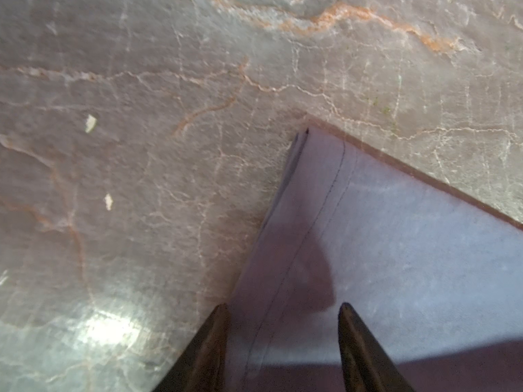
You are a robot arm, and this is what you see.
The arm's lateral step to align the jaws with the grey-blue cloth seen at 484,310 is 4.3 inches right.
The along-axis distance from the fingertips to the grey-blue cloth seen at 484,310 works out to 0.8 inches.
